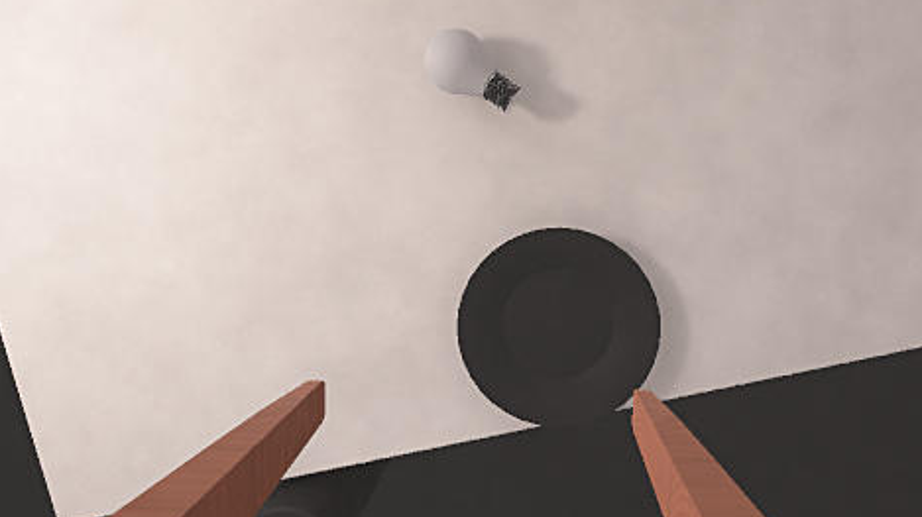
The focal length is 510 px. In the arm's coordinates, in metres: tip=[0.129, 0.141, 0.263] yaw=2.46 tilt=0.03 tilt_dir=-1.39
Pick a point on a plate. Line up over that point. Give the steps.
Plate: at (559, 327)
Going straight down, the gripper lands at: (523, 236)
Error right in the image ~ 0.033 m
Error up in the image ~ -0.082 m
Image right, in the arm's axes = (cos(yaw), sin(yaw)) = (cos(2.46), sin(2.46)) = (-0.777, 0.630)
Image up, in the arm's axes = (-sin(yaw), cos(yaw)) = (-0.630, -0.777)
Move = error right * image right + error up * image up = 0.033 * (-0.777, 0.630) + (-0.082) * (-0.630, -0.777) = (0.026, 0.085) m
Target = tip + move = (0.129, 0.141) + (0.026, 0.085) = (0.155, 0.226) m
Length of the move = sqrt(0.026**2 + 0.085**2) = 0.089 m
Already lined up (within 0.02 m)? 0.089 >= 0.02, so no
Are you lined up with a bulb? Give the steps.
Bulb: at (468, 69)
Going straight down, the gripper lands at: (523, 236)
Error right in the image ~ -0.045 m
Error up in the image ~ 0.132 m
Image right, in the arm's axes = (cos(yaw), sin(yaw)) = (cos(2.46), sin(2.46)) = (-0.777, 0.630)
Image up, in the arm's axes = (-sin(yaw), cos(yaw)) = (-0.630, -0.777)
Move = error right * image right + error up * image up = -0.045 * (-0.777, 0.630) + 0.132 * (-0.630, -0.777) = (-0.048, -0.131) m
Target = tip + move = (0.129, 0.141) + (-0.048, -0.131) = (0.081, 0.010) m
Length of the move = sqrt((-0.048)**2 + (-0.131)**2) = 0.140 m
Lined up (within 0.02 m)? 0.140 >= 0.02, so no
